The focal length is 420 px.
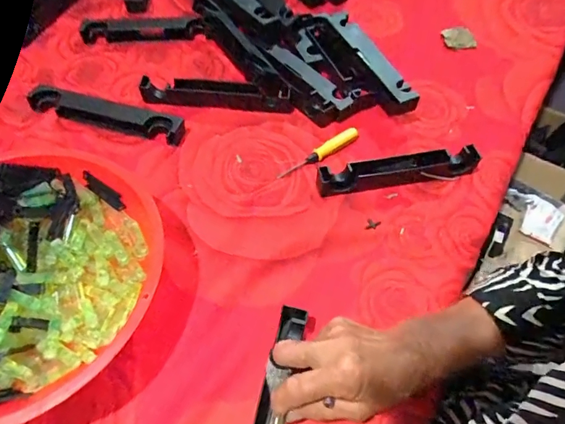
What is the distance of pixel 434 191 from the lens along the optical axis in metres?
0.507

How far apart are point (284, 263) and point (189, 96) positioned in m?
0.279

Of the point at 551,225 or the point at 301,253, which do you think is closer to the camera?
the point at 301,253

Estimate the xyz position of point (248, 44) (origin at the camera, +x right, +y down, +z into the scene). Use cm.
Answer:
(-4.7, -23.2, 57.5)

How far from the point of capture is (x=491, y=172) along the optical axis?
0.523 m

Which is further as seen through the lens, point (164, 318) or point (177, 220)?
point (177, 220)

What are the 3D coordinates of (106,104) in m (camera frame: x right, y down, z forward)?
(-0.225, -0.137, 0.532)

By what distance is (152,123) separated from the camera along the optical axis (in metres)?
0.522

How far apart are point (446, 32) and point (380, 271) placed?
0.443m

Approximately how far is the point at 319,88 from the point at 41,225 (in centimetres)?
37.4

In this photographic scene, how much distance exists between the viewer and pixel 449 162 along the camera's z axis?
0.513m

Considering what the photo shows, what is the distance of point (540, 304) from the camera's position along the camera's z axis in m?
0.336

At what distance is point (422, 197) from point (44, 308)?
0.414m

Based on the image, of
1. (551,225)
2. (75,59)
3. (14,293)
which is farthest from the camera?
(551,225)

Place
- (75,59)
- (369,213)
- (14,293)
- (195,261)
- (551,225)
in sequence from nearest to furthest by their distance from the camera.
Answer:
1. (14,293)
2. (195,261)
3. (369,213)
4. (75,59)
5. (551,225)

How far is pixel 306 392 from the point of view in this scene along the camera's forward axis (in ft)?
0.977

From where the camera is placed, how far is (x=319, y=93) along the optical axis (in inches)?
21.92

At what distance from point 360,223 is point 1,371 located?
0.355 metres

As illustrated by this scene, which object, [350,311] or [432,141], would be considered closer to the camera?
[350,311]

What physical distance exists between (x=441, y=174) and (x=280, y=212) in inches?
8.21

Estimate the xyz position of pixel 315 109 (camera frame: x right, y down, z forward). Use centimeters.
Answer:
(4.4, -13.7, 55.8)

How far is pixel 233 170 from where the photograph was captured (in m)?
0.502

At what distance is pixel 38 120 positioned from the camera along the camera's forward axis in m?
0.525
